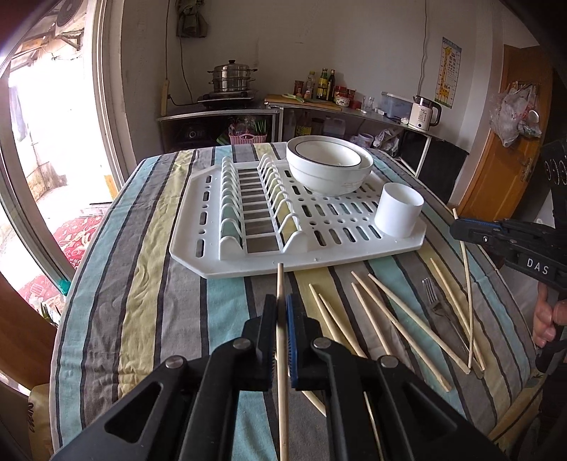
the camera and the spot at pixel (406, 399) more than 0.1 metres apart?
No.
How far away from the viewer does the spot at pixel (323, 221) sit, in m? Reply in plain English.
Depth: 0.321 metres.
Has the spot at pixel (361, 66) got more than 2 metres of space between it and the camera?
No.
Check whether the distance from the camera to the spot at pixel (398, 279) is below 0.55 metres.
Yes.
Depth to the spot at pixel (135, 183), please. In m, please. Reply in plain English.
Around 0.400 metres.
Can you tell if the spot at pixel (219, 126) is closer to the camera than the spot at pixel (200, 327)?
No.
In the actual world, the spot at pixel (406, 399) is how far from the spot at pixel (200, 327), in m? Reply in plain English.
They're about 0.197 metres apart.
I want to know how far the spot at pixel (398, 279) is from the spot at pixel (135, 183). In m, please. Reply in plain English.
The distance is about 0.535 metres.
